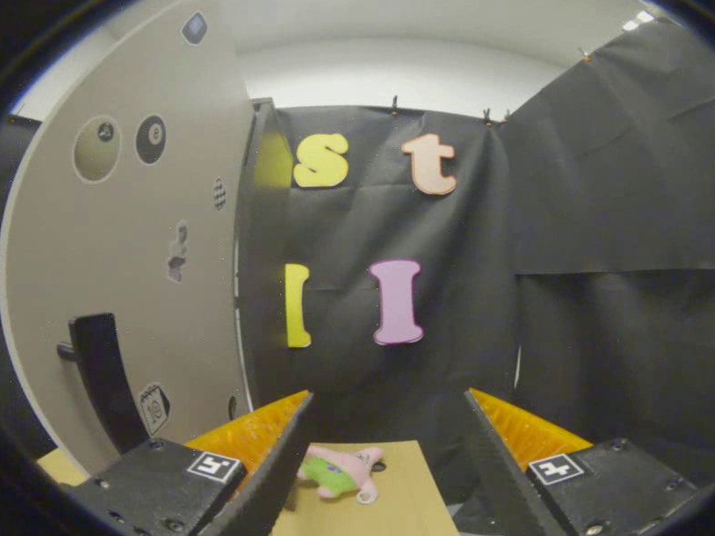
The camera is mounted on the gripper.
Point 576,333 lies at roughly 64.4 cm from the camera.
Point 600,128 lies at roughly 46.3 cm from the camera.
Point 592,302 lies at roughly 59.2 cm from the camera.
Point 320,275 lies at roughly 95.5 cm from the camera.
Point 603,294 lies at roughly 55.7 cm from the camera.
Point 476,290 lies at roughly 94.2 cm from the camera.
